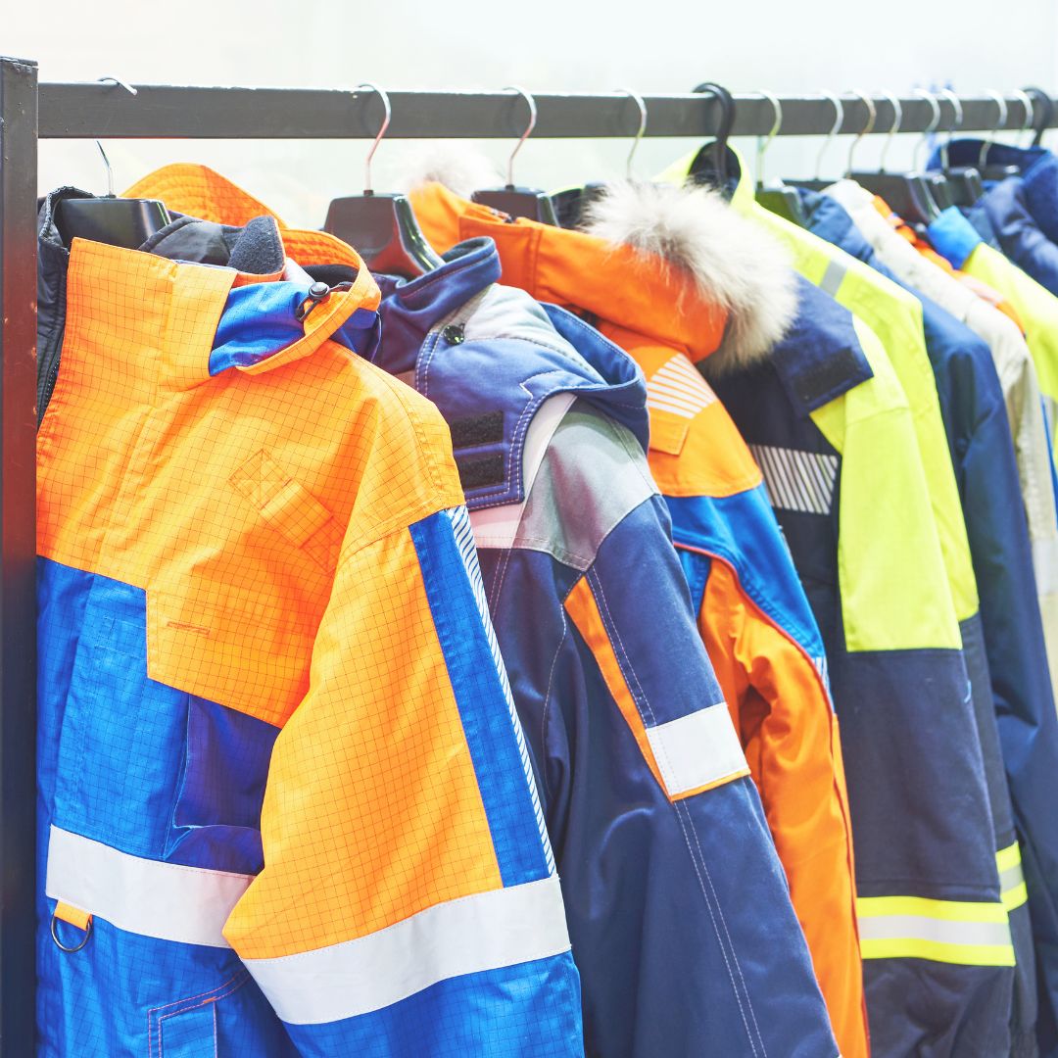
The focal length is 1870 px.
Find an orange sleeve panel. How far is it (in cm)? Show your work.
Pixel: (368, 774)
Opposite edges: (336, 941), (407, 529)
Apparent span = sqrt((407 - 336)^2 + (941 - 529)^2) = 418 px
Actual span ≈ 25.9 cm
Distance from the camera = focal length * actual span / apparent span = 1870 * 25.9 / 418 = 115.9 cm
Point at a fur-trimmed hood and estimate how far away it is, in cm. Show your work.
Pixel: (676, 251)
Opposite edges: (435, 153), (793, 305)
Apparent span = sqrt((793 - 435)^2 + (305 - 153)^2) = 389 px
Actual span ≈ 31.3 cm
Distance from the camera = focal length * actual span / apparent span = 1870 * 31.3 / 389 = 150.5 cm
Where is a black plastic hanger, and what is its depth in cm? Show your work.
Pixel: (381, 221)
Opposite edges: (358, 86), (398, 274)
Apparent span = sqrt((398 - 358)^2 + (274 - 86)^2) = 192 px
Actual span ≈ 15.0 cm
Distance from the camera = focal length * actual span / apparent span = 1870 * 15.0 / 192 = 146.1 cm
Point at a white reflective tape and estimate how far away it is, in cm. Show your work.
Pixel: (415, 952)
Opposite edges: (269, 996), (562, 911)
Apparent span = sqrt((562 - 269)^2 + (996 - 911)^2) = 305 px
Actual span ≈ 18.9 cm
Distance from the camera = focal length * actual span / apparent span = 1870 * 18.9 / 305 = 115.9 cm
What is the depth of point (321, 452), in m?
1.19
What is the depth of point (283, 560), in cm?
120.0
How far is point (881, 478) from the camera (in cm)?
153.4
